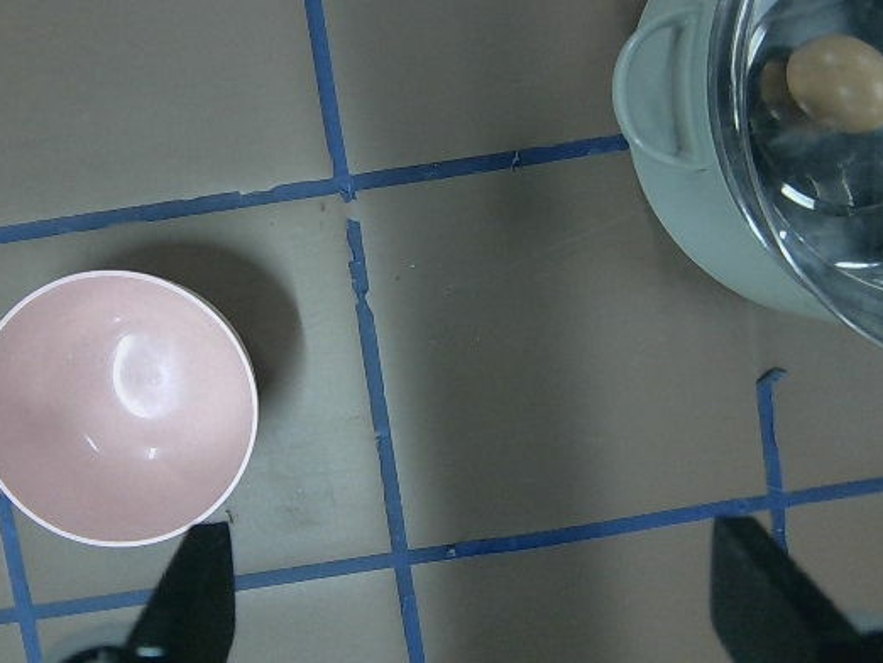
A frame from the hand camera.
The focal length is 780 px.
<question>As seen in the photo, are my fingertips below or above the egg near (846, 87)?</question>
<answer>below</answer>
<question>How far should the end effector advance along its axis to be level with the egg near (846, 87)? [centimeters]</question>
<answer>24.7 centimeters</answer>
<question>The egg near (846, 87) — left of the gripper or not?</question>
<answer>no</answer>
